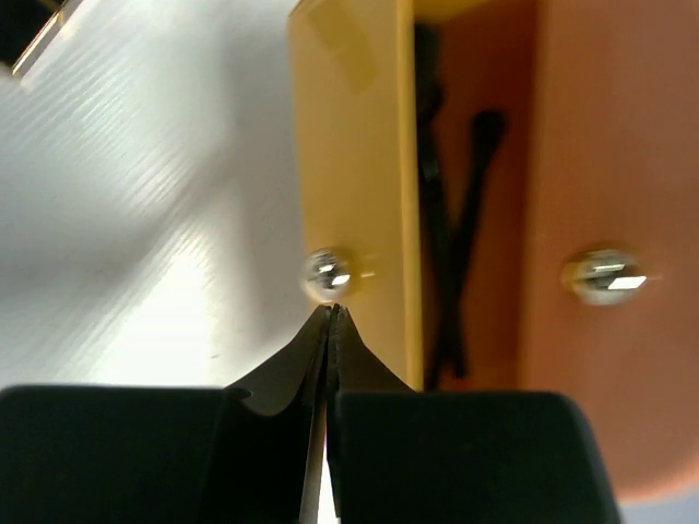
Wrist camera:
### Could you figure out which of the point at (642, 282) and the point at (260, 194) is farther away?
the point at (260, 194)

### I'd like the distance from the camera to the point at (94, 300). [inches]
approx. 9.8 inches

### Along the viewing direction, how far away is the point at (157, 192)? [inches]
approx. 10.1 inches

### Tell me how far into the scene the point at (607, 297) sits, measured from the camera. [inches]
approx. 5.4 inches

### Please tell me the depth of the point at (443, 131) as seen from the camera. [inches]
approx. 9.0 inches

